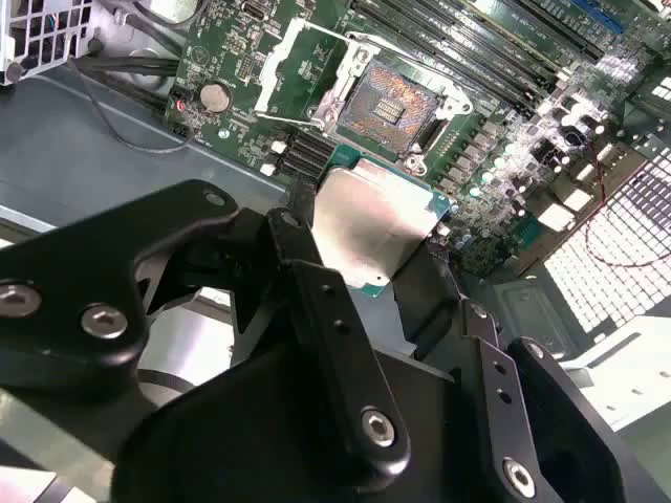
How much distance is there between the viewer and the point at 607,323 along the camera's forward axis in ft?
0.84

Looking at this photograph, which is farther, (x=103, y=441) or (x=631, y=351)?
(x=631, y=351)

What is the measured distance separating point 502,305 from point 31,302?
30.7 centimetres

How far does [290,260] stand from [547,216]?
0.908ft

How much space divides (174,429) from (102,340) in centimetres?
1.7

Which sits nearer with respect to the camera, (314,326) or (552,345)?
(314,326)

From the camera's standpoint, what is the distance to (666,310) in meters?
0.23

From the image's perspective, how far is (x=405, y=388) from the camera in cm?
8.4

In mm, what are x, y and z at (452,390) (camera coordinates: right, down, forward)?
(26, 30, 89)

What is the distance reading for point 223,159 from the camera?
31.9cm

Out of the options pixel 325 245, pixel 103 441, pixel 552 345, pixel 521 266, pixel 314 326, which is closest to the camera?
pixel 103 441

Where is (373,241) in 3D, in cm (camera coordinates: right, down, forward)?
(1.4, -0.3, 15.0)

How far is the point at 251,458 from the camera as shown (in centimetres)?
5.9

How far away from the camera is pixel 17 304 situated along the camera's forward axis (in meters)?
0.06

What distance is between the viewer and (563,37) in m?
0.26

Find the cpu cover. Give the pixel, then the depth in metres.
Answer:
(296, 65), 0.281 metres

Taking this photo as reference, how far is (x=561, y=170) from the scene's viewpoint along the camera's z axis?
316mm

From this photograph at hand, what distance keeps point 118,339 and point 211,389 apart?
0.64 inches
